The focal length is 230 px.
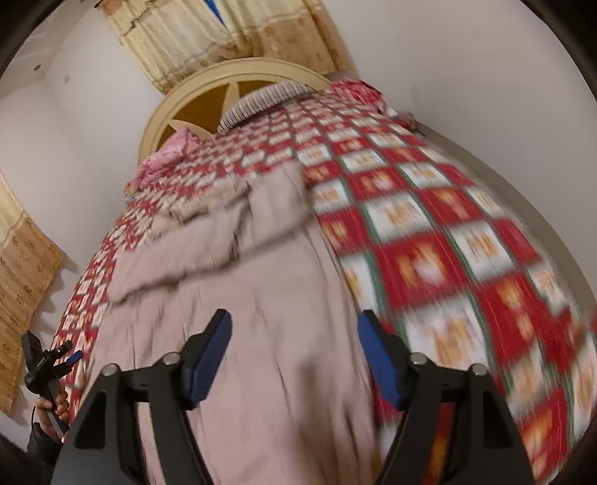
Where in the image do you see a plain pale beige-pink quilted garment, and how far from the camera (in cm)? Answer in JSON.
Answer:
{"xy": [268, 298], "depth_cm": 22.1}

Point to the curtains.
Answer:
(209, 34)

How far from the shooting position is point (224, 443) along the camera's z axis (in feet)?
0.417

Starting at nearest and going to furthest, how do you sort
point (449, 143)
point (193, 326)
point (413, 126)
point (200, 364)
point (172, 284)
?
point (200, 364) < point (193, 326) < point (172, 284) < point (449, 143) < point (413, 126)

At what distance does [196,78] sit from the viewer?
1153 millimetres

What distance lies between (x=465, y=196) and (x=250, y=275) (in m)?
0.318

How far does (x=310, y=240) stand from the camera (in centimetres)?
26.8

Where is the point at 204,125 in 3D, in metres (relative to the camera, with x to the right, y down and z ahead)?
(-0.648, -0.949, 1.432)

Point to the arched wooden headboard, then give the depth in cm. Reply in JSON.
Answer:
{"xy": [209, 85], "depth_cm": 120.7}

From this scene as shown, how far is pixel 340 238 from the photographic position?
0.277 m

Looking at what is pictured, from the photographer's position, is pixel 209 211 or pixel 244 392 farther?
pixel 209 211

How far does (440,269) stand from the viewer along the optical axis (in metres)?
0.196

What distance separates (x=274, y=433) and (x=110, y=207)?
8.340 ft

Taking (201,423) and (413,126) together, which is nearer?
(201,423)

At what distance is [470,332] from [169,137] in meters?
1.980

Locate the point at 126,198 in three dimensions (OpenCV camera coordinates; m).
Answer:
(-1.442, -0.475, 1.582)

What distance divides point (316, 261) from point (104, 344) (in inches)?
14.62

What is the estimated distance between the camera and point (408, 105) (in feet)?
4.465

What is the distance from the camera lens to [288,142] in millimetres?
610

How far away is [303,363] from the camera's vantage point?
6.19 inches
